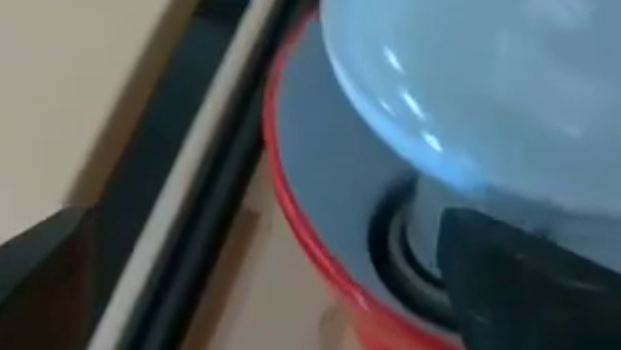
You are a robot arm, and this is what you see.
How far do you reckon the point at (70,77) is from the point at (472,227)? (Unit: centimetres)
29.3 centimetres
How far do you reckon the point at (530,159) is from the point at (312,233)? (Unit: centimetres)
4.8 centimetres
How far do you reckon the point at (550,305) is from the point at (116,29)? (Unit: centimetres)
31.5 centimetres
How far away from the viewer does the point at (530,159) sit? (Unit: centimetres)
11.5 centimetres
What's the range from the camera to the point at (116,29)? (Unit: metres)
0.349 metres
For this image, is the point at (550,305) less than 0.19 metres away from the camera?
yes
